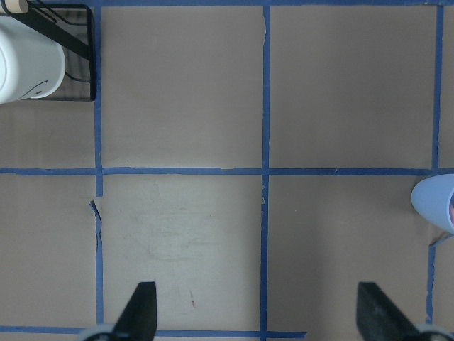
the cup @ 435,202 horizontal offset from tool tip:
right 24 cm
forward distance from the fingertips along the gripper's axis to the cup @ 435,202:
24 cm
